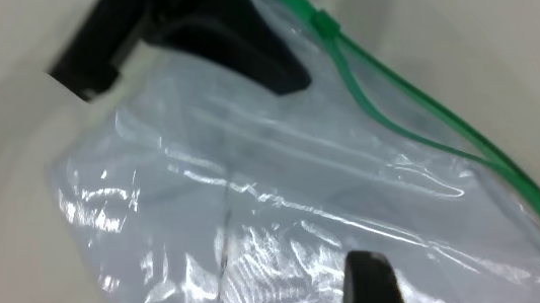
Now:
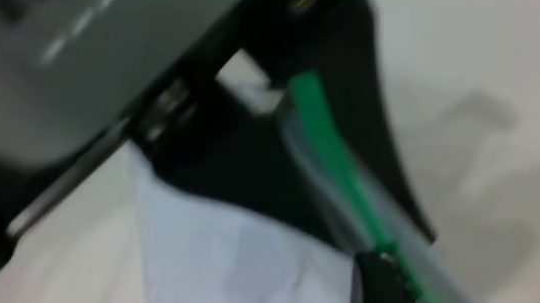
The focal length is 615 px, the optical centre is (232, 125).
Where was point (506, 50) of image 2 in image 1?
[402, 29]
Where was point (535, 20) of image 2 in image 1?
[425, 5]
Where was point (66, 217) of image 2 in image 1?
[26, 180]
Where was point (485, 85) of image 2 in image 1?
[386, 59]
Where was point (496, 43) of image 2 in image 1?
[395, 24]
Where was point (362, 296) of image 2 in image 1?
on the gripper
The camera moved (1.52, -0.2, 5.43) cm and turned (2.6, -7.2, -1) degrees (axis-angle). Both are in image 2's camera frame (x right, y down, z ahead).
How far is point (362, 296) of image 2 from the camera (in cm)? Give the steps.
In image 1: it moves with the camera, so can't triangulate
Estimated depth ≈ 10.5 cm
